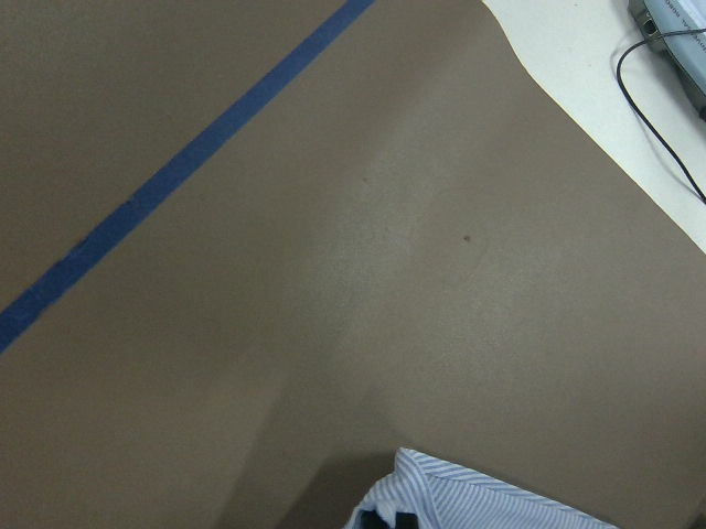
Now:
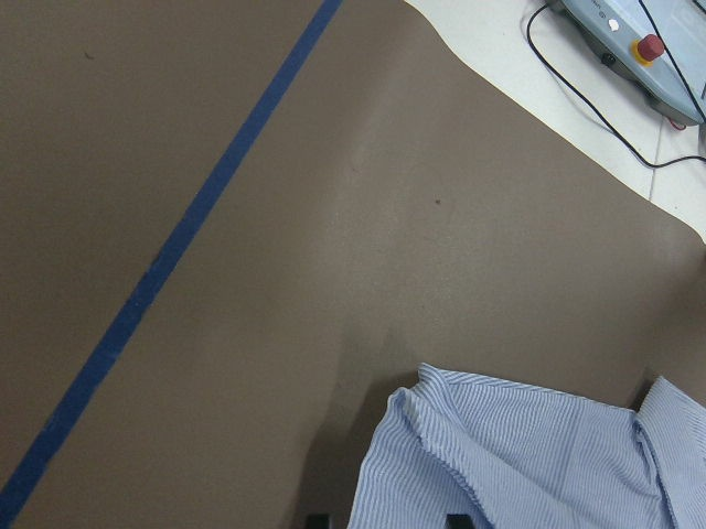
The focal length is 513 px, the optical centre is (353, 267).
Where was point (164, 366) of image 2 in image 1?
[52, 385]
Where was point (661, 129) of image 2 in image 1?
out of view
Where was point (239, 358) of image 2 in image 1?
[157, 393]
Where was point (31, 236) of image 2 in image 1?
out of view
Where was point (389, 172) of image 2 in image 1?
[412, 191]
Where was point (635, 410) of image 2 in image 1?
out of view
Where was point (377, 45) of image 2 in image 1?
[429, 39]
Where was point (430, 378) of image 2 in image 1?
[409, 467]
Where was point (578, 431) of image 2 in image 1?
out of view
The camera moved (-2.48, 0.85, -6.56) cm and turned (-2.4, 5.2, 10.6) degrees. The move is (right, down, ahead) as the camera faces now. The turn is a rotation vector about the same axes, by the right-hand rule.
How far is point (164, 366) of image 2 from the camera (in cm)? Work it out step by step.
Same point in image 1: (52, 385)
Lens distortion: small
Corrected for the turn = (52, 385) rotated by (2.4, -5.2, -10.6) degrees = (17, 429)
Parallax in x = 17 − 164 = -147 px
Pixels from centre = 17 − 353 = -336 px
Depth = (focal length × move right − pixels from centre × move ahead) ÷ parallax = (513 × (-2.48) − (-336) × (-6.56)) ÷ (-147) = (-1272.24 − 2204.16) ÷ (-147) = -3476.4 ÷ (-147) = 23.6 cm
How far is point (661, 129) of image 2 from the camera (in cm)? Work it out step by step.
Same point in image 1: out of view, so can't triangulate
Depth ≈ 64.6 cm
